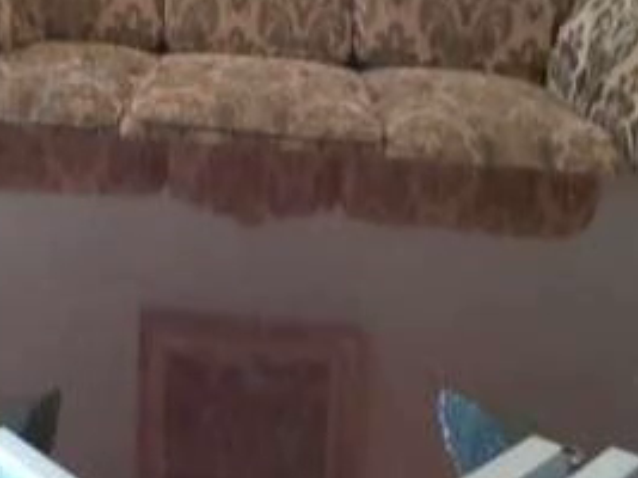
**What's the extra depth of the spot at (354, 68) beyond the tabletop at (221, 259) in centimeters?**
127.1 cm

**The spot at (474, 237) or the spot at (385, 323): which one is nearer the camera?**
the spot at (385, 323)

**What's the depth to the spot at (149, 407) in centimeters?**
65.5 cm

**Is the spot at (603, 113) at less than 400 cm from the camera? Write 1 for yes and 0 for no.**
1

**Judge whether the spot at (211, 347) lies more than 100 cm away from the camera. Write 1 for yes and 0 for no.**
0

**Compute the depth of the spot at (242, 304) in camera coordinates. Answer in centimeters.**
83.4 cm

